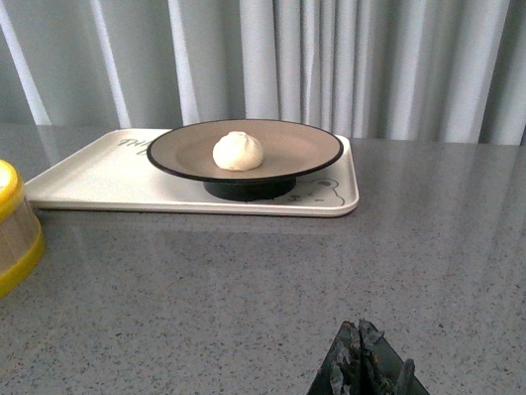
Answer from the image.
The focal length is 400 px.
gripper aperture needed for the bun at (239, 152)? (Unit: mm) The bun at (239, 152): about 57mm.
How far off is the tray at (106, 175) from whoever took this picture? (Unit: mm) I'd estimate 500mm.
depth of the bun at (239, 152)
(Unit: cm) Somewhere near 44.7cm.
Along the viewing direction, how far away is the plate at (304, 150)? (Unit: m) About 0.510m.
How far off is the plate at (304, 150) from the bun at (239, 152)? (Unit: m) Estimated: 0.097m.
